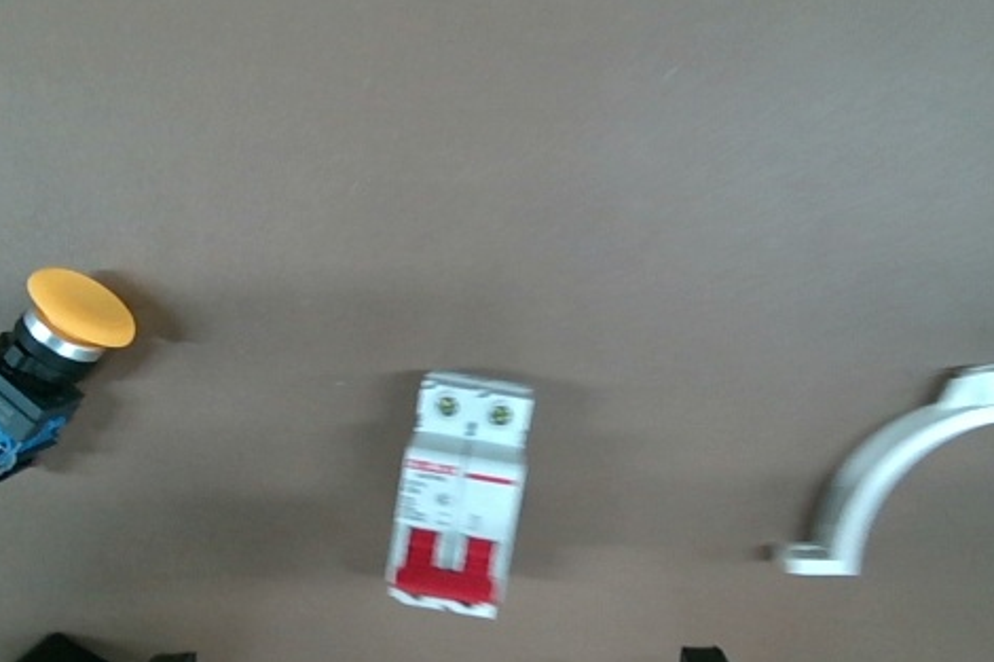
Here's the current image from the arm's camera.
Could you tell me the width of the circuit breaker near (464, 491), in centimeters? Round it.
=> Around 4 centimeters.
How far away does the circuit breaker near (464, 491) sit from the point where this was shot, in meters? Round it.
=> Around 0.25 meters.
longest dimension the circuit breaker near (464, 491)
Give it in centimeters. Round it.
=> Around 8 centimeters.
